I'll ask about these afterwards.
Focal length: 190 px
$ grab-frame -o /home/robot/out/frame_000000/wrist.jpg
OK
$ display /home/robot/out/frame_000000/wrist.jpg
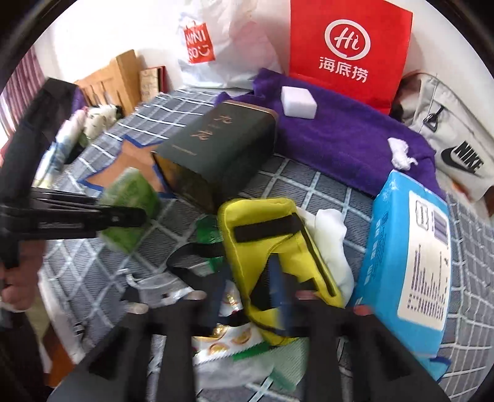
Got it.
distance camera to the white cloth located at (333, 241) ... 12.4 cm
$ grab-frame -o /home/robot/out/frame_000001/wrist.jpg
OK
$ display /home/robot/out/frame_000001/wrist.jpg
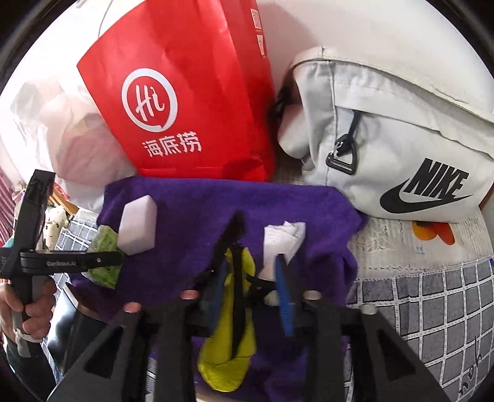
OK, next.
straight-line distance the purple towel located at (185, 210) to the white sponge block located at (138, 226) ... 7.0 cm
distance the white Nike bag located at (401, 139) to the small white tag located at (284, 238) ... 15.2 cm
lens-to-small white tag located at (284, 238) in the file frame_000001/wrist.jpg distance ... 18.8 cm
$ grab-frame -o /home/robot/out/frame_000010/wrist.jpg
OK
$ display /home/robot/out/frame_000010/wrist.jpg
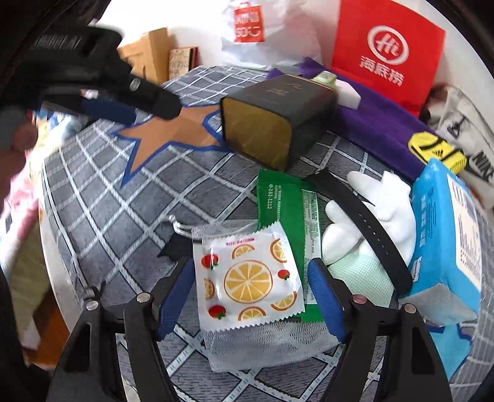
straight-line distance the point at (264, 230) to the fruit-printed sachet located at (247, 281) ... 3.8 cm
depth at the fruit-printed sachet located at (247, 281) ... 11.5 cm
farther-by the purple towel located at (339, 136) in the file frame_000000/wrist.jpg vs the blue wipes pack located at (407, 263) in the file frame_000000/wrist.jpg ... 16.2 cm
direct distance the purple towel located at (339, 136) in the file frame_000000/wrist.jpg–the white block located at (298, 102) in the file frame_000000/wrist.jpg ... 8.4 cm
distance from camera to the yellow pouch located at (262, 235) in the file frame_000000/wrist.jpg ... 12.2 cm
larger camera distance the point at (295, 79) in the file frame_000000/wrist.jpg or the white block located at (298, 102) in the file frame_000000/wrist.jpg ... the point at (295, 79) in the file frame_000000/wrist.jpg
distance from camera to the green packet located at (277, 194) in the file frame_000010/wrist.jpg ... 15.7 cm
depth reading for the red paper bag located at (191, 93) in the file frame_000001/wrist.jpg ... 15.4 cm
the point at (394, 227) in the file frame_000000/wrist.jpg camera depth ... 11.5 cm
